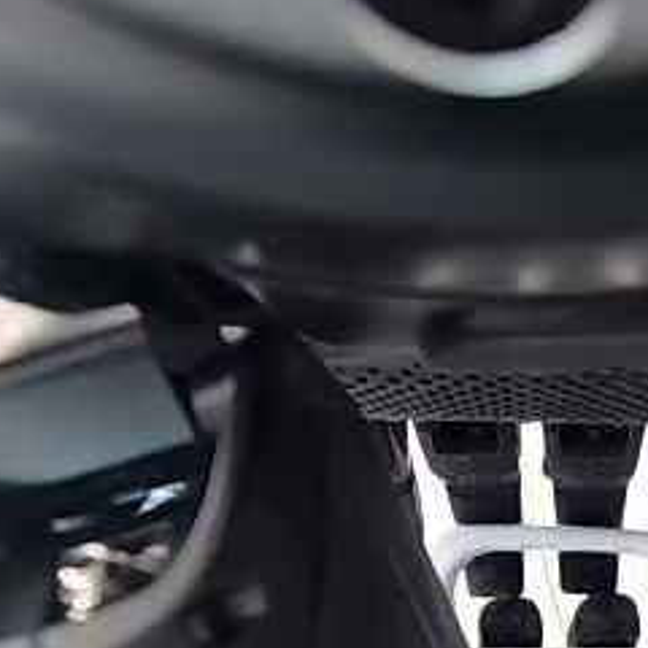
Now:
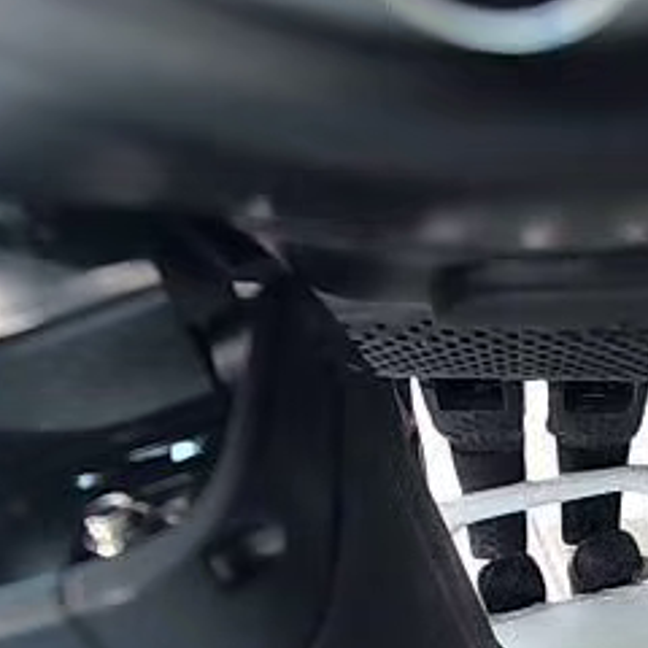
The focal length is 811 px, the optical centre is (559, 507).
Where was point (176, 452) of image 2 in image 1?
moved
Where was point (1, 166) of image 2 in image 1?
on the gripper
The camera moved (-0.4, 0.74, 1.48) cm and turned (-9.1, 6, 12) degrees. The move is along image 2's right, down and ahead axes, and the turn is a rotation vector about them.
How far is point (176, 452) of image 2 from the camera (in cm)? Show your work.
Same point in image 1: it moved, so can't triangulate
Depth by eye ~ 5.5 cm
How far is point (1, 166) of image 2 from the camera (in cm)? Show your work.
Same point in image 1: it moves with the camera, so can't triangulate
Depth by eye ~ 4.7 cm
